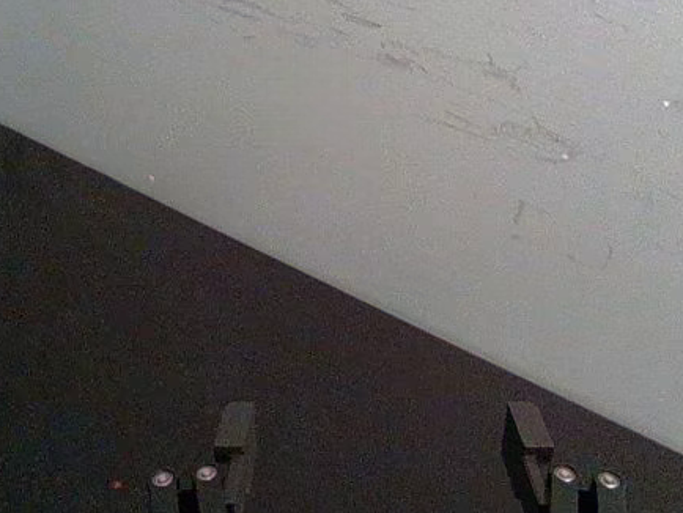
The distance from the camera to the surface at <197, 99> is 43.3 cm.
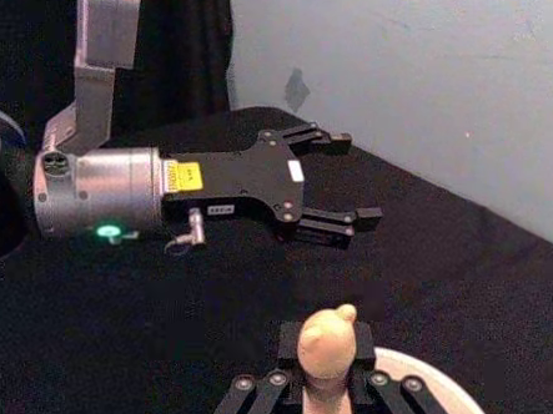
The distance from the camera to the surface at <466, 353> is 37.2 cm.
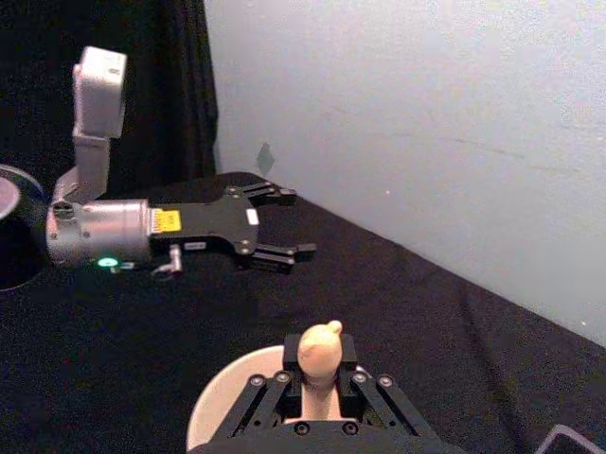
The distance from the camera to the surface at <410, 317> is 43.1 cm.
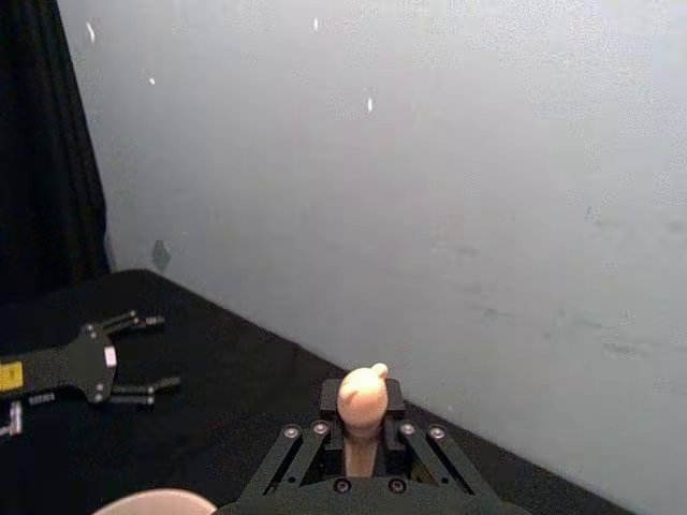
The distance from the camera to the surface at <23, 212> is 86.7 cm.
